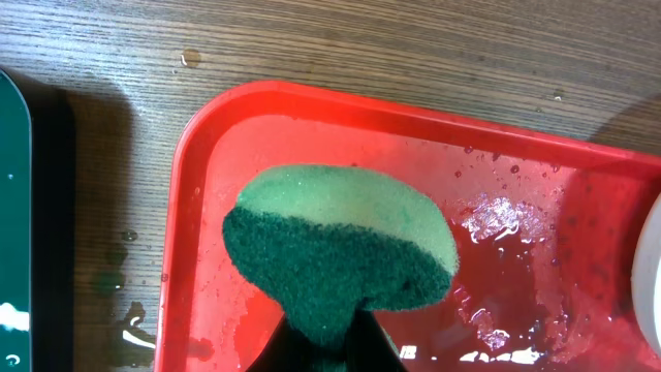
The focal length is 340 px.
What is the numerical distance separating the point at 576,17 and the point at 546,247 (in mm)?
141

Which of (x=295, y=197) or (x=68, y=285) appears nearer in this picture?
(x=295, y=197)

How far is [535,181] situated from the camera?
206mm

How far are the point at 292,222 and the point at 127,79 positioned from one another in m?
0.142

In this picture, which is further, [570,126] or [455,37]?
[570,126]

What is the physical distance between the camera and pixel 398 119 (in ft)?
0.569

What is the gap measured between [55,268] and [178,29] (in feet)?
0.413

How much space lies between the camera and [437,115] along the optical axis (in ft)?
0.567

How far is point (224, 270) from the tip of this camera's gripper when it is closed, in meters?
0.108

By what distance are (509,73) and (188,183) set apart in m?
0.188

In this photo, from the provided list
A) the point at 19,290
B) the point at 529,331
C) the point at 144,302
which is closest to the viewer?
the point at 19,290

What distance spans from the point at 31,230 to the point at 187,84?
3.57 inches

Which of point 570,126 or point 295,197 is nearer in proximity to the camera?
point 295,197

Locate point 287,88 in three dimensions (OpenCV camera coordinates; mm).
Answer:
(-21, -46, 158)

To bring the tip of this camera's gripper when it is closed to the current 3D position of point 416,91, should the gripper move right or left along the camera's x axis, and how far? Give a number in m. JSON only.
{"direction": "right", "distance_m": 0.049}

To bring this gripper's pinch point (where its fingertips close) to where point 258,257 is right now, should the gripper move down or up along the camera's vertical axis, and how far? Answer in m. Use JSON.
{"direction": "up", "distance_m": 0.018}

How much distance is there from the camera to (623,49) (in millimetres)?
203

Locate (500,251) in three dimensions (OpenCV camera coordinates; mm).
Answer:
(107, 41, 211)

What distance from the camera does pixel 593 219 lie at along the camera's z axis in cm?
21.8

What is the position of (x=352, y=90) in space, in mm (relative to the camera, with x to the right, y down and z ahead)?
(11, -52, 182)

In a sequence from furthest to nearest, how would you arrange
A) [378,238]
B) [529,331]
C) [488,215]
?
1. [529,331]
2. [488,215]
3. [378,238]

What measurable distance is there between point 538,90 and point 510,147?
4.2 cm

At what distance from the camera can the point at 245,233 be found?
0.076 meters

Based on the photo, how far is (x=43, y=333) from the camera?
0.146 metres

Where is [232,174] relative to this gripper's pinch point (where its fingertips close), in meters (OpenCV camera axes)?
(-0.051, -0.040, 0.082)

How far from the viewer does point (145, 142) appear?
0.170m

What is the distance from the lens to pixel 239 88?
15.4cm
